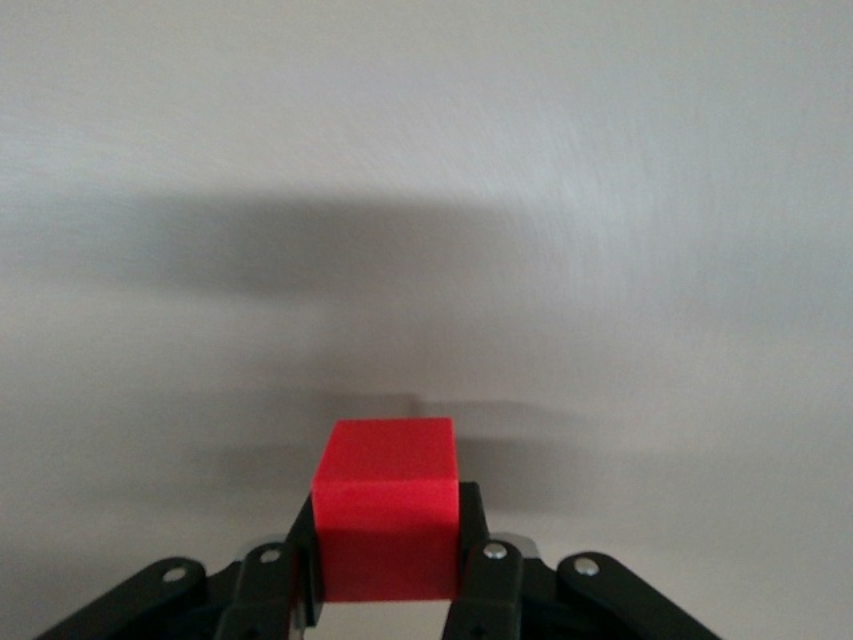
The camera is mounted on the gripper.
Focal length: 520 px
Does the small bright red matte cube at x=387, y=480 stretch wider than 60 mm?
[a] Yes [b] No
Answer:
[b]
